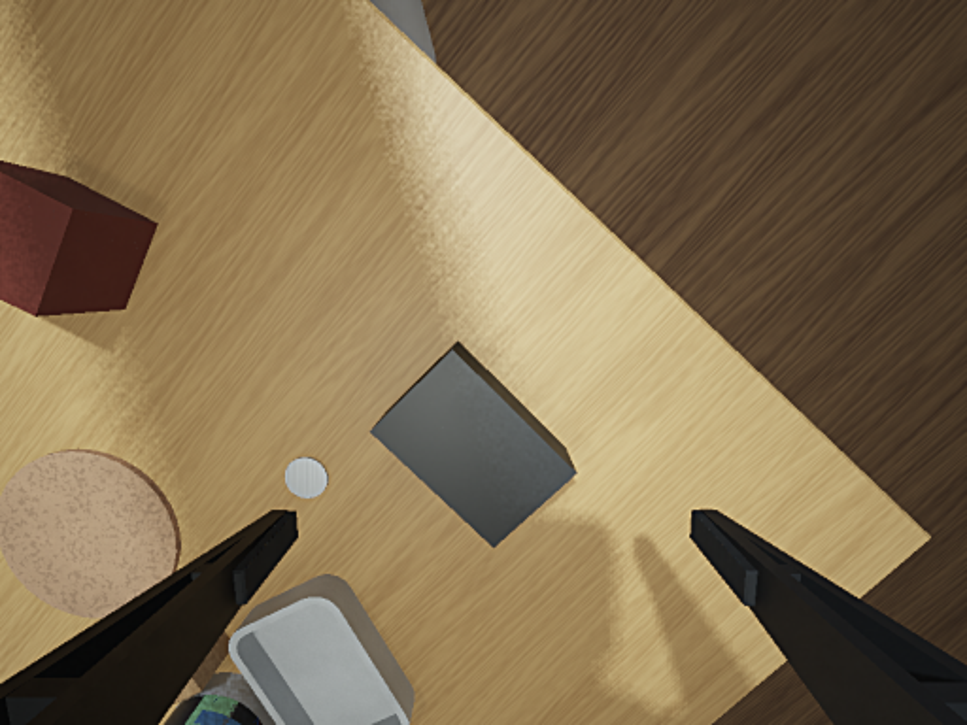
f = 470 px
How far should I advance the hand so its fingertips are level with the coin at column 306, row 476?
12.5 cm.

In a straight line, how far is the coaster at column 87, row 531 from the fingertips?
25.9 cm.

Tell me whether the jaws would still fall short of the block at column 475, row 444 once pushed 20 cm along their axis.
No.

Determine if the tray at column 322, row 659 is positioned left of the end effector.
Yes.

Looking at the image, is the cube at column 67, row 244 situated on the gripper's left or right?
Left.

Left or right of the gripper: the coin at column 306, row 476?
Left.

